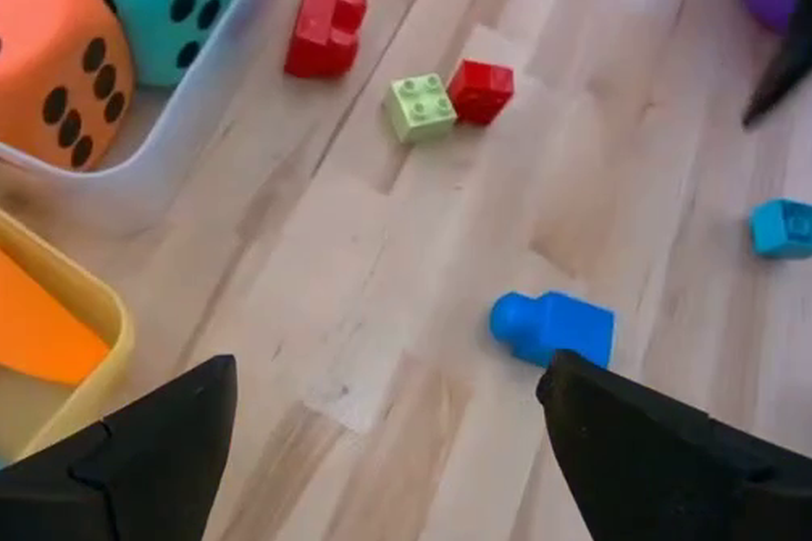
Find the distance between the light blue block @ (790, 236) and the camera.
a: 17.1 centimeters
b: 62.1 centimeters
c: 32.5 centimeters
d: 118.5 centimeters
c
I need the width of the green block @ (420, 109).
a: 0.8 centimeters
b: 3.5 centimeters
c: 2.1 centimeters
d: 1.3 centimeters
b
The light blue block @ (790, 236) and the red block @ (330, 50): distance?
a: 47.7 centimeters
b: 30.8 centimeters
b
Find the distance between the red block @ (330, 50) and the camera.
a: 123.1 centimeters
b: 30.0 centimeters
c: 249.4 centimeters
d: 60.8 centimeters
b
